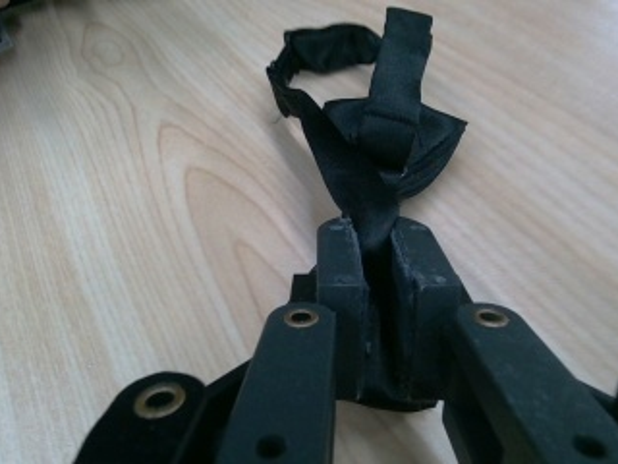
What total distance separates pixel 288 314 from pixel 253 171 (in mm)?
87

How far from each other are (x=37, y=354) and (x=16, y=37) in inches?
7.10

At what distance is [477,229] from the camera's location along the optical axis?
12.4cm

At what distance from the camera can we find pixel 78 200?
151 mm

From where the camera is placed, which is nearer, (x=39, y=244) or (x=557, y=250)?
(x=557, y=250)

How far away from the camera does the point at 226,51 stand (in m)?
0.192

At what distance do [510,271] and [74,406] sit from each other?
0.398ft

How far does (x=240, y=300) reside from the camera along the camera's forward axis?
0.121 metres

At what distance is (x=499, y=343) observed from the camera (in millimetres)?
63

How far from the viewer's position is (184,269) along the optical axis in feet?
0.424

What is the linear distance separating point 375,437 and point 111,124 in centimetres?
15.1

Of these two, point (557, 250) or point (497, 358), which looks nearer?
point (497, 358)

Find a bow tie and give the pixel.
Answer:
[373, 136]

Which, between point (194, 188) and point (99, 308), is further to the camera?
point (194, 188)

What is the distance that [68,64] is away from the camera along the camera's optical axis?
201mm

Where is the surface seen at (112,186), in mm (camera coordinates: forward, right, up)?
(152, -69, 16)

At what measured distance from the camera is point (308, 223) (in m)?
0.133

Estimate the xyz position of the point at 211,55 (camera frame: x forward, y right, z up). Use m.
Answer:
(0.192, -0.044, 0.080)
